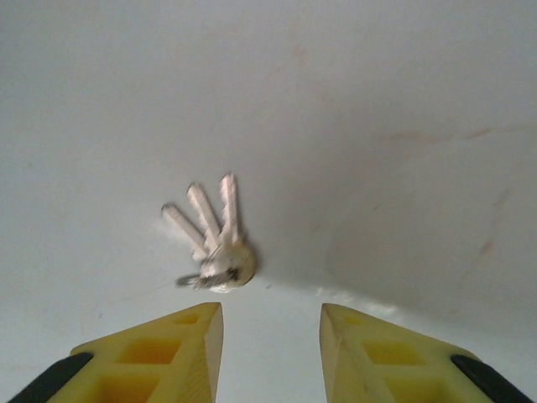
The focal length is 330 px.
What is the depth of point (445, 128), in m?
0.10
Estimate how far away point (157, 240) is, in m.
0.13
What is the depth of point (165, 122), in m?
0.12
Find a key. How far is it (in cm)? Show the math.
Pixel: (228, 264)
Endpoints: (193, 183), (221, 291)
Apparent size = √((221 − 193)² + (291 − 183)²) = 112 px
Real size ≈ 4.3 cm
Depth = focal length × real size / apparent size = 330 × 4.3 / 112 = 12.7 cm
